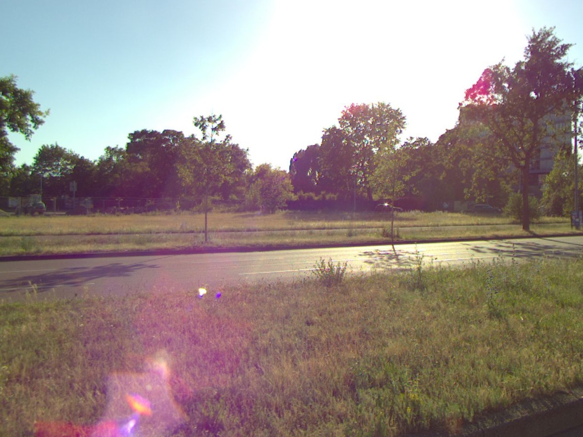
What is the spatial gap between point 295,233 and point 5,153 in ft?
42.5

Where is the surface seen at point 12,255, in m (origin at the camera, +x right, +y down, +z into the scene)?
(-8.09, 1.05, 13.75)

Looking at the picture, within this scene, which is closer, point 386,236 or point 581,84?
point 386,236

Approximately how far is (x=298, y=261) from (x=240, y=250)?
15.3ft

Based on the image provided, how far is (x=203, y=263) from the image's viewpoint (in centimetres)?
1273

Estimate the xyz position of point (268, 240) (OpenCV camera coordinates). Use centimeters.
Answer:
(-90, 80, 1857)

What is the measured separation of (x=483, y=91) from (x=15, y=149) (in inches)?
914

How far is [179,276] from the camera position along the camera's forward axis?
10.1 meters

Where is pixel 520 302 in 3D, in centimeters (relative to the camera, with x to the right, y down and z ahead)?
(269, 95, 591)

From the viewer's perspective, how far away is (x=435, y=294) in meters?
6.51

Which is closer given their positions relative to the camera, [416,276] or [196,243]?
[416,276]

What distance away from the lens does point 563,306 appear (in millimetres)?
5943

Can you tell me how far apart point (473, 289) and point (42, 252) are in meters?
12.6

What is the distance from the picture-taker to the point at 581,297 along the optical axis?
641 cm

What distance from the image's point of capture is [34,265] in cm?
1228

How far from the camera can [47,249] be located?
1486cm

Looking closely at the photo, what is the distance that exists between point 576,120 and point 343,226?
1426cm

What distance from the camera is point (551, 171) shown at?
179 feet

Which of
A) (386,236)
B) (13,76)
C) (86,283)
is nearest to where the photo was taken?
(86,283)

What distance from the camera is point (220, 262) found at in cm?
1319

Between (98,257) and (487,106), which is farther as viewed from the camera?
(487,106)

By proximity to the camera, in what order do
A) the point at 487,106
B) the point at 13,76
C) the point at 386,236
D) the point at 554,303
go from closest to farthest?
the point at 554,303 < the point at 13,76 < the point at 386,236 < the point at 487,106

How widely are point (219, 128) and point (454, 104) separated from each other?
15.7 m
